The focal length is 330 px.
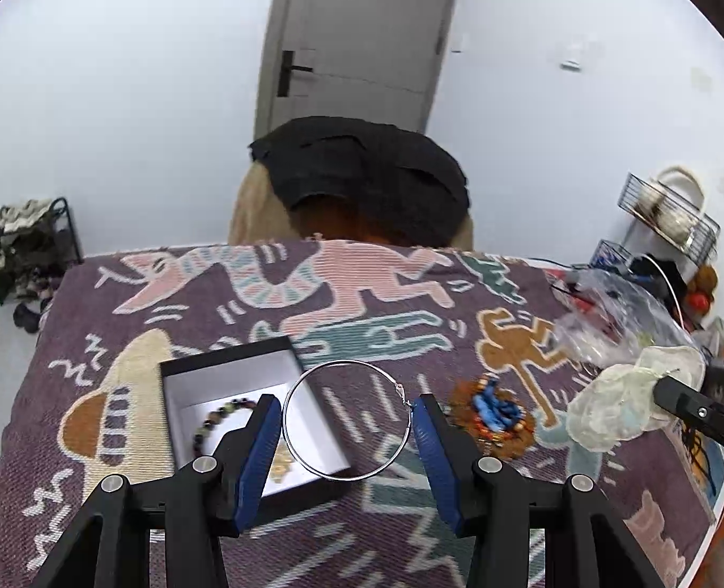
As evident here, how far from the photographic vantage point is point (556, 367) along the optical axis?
0.36 m

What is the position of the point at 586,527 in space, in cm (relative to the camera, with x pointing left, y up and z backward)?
(-5.2, -5.1, -4.6)

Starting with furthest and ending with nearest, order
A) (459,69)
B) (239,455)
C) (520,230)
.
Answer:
(459,69), (520,230), (239,455)

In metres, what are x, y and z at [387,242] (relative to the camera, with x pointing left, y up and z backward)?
(-0.058, 0.115, -0.722)

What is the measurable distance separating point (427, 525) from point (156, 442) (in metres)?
0.22

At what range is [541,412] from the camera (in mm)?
301

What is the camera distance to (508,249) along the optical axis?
1.18m

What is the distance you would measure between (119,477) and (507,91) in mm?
1464

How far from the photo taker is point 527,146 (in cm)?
101.0

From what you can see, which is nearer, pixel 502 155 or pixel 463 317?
pixel 463 317

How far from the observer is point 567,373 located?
14.18 inches

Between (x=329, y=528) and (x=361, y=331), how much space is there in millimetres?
209

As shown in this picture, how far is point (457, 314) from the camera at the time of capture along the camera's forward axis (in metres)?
0.41

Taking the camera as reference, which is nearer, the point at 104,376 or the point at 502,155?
the point at 104,376

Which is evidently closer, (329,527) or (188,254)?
(329,527)

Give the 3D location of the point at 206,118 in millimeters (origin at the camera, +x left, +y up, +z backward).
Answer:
(701, 827, -1230)

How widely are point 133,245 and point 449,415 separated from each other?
1.81 meters

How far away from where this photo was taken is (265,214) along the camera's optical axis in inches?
22.39

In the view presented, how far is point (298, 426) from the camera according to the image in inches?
9.45

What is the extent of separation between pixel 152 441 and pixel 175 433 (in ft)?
0.18

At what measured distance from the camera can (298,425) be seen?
240mm

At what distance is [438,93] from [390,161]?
3.873ft

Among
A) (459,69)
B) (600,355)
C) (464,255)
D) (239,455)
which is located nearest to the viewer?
(239,455)
